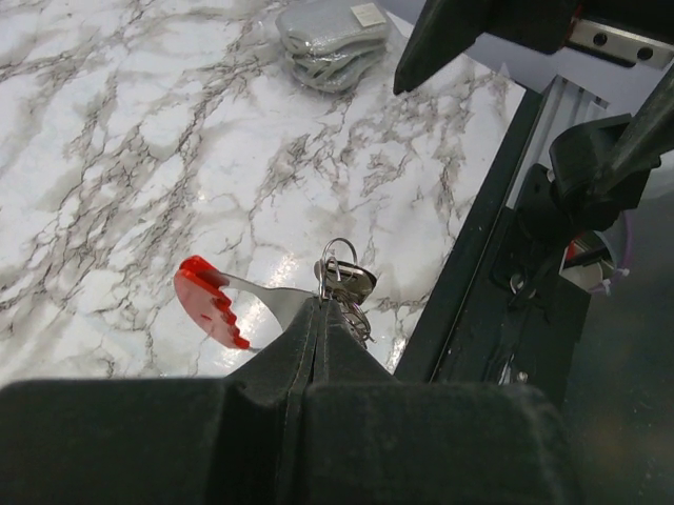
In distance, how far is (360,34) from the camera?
496 mm

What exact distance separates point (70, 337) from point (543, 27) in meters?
0.384

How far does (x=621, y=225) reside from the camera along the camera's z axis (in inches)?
20.53

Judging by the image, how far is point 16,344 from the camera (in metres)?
0.318

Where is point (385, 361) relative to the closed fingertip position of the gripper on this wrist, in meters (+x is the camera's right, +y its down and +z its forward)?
(0.049, 0.077, 0.229)

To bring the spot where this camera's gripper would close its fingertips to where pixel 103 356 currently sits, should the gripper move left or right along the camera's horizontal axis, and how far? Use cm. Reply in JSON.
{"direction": "left", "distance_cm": 18.3}

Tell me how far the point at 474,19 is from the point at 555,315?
34.5 cm

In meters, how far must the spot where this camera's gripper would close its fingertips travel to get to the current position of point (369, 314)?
0.250

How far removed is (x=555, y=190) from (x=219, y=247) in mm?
347

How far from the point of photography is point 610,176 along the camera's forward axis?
0.456 ft

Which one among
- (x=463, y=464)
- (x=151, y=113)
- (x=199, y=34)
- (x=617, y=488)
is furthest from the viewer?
(x=199, y=34)

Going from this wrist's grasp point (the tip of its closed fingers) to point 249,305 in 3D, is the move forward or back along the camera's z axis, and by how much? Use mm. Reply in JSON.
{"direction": "forward", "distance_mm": 224}

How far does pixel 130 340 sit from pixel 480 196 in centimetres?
40.6

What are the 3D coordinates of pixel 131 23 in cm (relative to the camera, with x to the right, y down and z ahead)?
(-25.5, -28.6, 49.8)

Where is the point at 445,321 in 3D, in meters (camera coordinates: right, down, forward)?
(0.106, 0.064, 0.413)

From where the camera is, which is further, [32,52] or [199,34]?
[199,34]

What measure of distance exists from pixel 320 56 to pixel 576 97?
41.3 centimetres

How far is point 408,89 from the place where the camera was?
0.182 meters

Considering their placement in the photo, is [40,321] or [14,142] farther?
[14,142]

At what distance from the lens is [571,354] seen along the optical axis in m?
0.422

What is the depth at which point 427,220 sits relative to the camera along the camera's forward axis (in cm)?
46.2

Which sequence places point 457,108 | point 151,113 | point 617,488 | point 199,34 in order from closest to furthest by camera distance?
point 617,488 → point 151,113 → point 199,34 → point 457,108

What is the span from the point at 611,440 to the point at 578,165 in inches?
10.35

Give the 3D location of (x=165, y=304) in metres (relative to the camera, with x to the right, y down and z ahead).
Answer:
(-0.151, 0.041, 0.357)

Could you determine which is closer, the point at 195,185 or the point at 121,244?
the point at 121,244

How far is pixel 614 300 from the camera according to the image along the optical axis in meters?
0.466

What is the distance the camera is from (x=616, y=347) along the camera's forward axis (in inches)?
17.26
